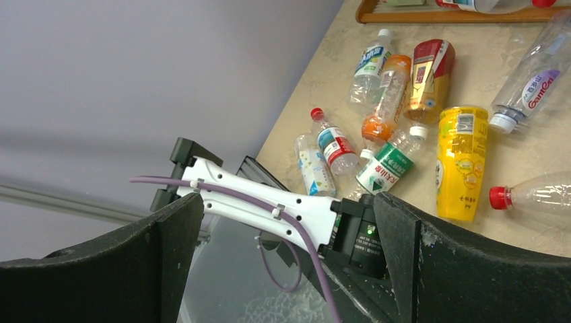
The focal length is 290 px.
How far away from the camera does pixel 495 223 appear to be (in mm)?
418

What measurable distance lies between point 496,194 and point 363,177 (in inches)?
8.12

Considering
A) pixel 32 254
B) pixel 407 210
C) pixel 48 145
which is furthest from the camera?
pixel 32 254

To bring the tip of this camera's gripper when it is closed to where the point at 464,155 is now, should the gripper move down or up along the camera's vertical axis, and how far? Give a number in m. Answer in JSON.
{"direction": "up", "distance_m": 0.030}

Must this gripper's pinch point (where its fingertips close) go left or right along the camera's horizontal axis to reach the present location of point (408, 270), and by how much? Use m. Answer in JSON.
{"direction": "right", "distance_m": 0.045}

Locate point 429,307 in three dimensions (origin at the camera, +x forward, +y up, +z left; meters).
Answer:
(0.091, -0.045, -0.044)

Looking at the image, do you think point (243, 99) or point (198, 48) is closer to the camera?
point (198, 48)

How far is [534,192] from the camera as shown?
36.4cm

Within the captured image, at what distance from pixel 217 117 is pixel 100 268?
83.1 cm

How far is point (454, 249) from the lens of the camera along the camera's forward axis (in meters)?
0.077

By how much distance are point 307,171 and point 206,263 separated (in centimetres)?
52.0

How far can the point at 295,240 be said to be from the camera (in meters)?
0.296

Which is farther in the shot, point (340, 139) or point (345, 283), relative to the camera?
point (340, 139)

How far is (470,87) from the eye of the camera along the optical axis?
0.511 meters

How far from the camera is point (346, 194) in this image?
615mm

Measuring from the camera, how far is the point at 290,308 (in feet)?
2.072

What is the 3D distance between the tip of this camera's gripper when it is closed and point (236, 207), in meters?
0.173

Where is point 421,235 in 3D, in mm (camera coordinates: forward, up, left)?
(95, -23, -43)

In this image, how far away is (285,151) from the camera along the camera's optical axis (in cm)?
84.4

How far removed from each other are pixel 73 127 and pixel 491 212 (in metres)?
0.882

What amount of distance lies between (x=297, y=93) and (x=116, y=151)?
1.745ft

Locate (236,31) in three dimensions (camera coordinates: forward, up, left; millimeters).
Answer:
(795, 366, 151)

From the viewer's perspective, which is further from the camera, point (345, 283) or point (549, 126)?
point (345, 283)

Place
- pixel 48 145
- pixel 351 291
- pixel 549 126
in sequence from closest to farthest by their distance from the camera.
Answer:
pixel 549 126 → pixel 351 291 → pixel 48 145

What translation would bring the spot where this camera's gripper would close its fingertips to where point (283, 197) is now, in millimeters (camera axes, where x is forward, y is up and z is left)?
(155, -18, 7)

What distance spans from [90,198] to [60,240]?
0.439 ft

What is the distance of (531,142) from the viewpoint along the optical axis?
41.8 centimetres
